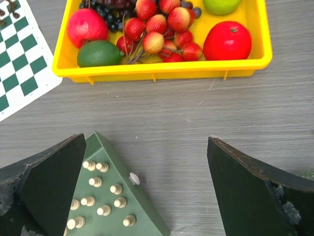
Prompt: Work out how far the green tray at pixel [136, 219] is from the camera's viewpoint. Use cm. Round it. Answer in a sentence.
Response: In camera coordinates, the green tray at pixel [136, 219] has a depth of 34 centimetres.

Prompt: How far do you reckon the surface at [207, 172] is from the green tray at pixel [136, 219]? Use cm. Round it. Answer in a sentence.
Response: distance from the surface at [207, 172] to the green tray at pixel [136, 219] is roughly 13 centimetres

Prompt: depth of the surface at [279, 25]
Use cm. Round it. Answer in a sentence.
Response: The z-distance from the camera to the surface at [279, 25] is 41 centimetres.

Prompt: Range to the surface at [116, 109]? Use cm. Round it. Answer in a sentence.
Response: In camera coordinates, the surface at [116, 109] has a depth of 41 centimetres.

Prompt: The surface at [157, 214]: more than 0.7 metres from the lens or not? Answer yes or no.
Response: no

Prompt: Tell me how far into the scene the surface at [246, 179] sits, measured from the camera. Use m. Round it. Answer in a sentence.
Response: Along the camera's viewing axis, the surface at [246, 179] is 0.09 metres out.

